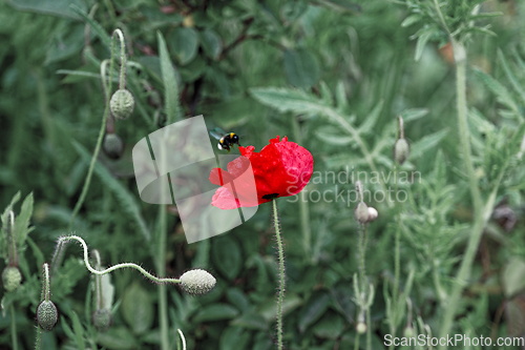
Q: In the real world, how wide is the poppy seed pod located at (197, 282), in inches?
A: 0.6 inches or so.
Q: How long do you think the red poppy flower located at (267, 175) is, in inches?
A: About 2.4 inches.
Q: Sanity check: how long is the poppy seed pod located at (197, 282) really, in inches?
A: About 0.8 inches, I think.
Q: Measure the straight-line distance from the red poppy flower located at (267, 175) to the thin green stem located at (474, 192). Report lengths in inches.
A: Approximately 7.6 inches.
